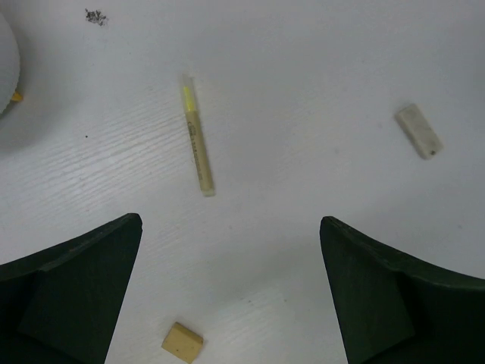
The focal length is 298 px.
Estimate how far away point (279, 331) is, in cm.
28.4
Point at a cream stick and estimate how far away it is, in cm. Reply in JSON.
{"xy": [196, 138], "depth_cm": 28.1}
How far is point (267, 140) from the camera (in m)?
0.29
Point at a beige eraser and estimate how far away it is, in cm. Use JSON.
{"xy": [182, 341], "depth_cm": 26.8}
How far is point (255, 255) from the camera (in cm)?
28.4
